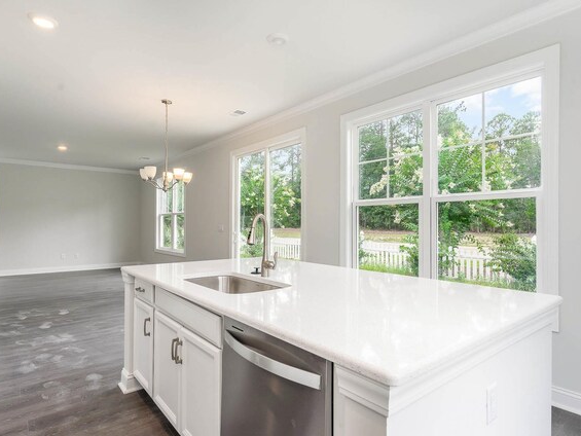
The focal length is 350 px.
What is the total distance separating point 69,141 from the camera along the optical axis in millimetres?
6021

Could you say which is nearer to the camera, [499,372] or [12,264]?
[499,372]

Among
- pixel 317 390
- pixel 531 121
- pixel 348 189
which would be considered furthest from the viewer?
pixel 348 189

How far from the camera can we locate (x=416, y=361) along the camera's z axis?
0.84 meters

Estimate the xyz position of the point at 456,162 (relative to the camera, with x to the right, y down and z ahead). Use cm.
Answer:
(139, -46, 299)

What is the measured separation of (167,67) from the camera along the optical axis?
322 cm

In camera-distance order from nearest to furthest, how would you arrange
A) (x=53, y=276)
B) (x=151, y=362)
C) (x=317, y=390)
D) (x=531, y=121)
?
1. (x=317, y=390)
2. (x=151, y=362)
3. (x=531, y=121)
4. (x=53, y=276)

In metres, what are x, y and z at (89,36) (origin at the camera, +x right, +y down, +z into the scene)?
(-1.53, -1.38, 2.65)

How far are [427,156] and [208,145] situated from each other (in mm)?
4260

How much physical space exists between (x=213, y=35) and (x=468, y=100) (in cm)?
212

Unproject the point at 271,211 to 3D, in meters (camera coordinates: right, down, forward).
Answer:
(-0.27, -0.10, 5.05)

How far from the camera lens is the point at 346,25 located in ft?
8.44

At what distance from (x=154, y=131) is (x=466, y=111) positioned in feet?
14.4

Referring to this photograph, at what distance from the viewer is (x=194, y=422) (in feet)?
5.29

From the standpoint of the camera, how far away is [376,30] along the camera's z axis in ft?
8.68

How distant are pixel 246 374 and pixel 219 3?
2247 mm

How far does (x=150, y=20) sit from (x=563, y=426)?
12.2 ft

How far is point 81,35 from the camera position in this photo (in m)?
2.64

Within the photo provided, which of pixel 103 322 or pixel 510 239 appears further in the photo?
pixel 103 322

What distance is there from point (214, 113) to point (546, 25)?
3525 millimetres

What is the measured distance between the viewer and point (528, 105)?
260 cm

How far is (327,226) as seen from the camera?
401 cm

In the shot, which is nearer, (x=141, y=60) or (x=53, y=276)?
(x=141, y=60)
